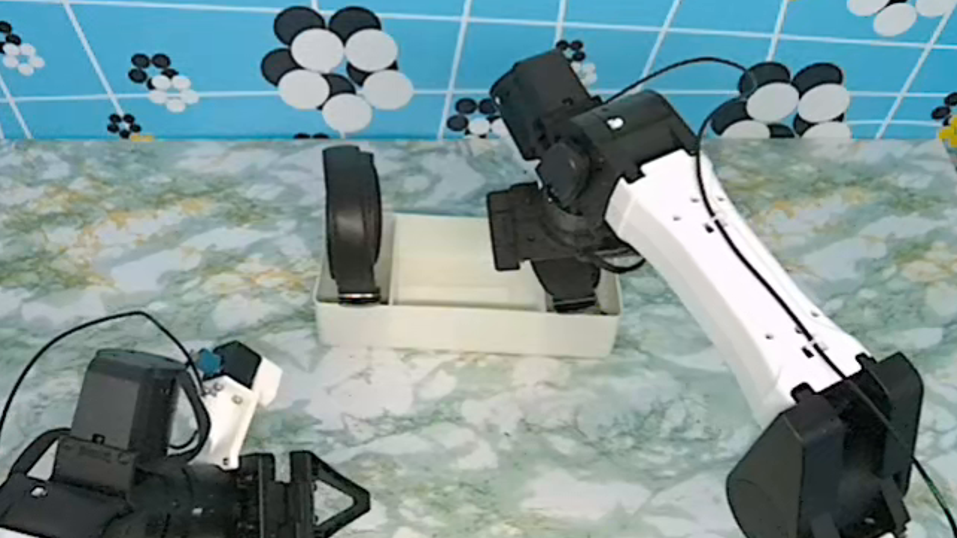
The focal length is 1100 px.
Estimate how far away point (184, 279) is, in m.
1.130
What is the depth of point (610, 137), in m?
0.714
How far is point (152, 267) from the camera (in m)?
1.140
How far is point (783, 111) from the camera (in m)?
1.228
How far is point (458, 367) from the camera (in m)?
1.061
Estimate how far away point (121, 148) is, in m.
1.248
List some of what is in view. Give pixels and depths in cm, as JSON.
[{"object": "long black leather belt", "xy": [355, 194], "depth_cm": 97.0}]
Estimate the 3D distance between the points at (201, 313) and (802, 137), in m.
0.702
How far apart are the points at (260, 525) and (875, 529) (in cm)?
38.4
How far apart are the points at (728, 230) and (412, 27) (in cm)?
55.5
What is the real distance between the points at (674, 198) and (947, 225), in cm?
63.6
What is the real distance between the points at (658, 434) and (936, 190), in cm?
47.9
